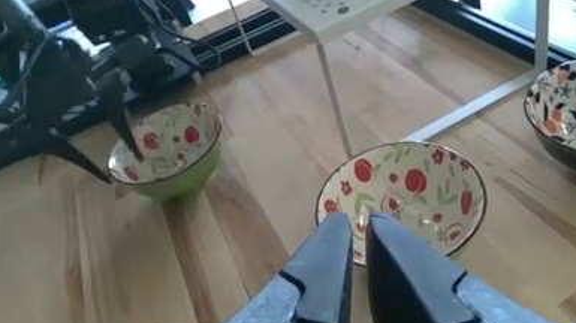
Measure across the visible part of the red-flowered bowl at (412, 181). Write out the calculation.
Physical size: about 12.2 cm
Edges: (316, 210), (486, 190)
Apparent size = sqrt((486 - 316)^2 + (210 - 190)^2) = 171 px
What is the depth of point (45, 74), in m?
0.38
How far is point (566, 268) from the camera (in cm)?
33.6
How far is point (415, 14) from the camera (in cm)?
66.8
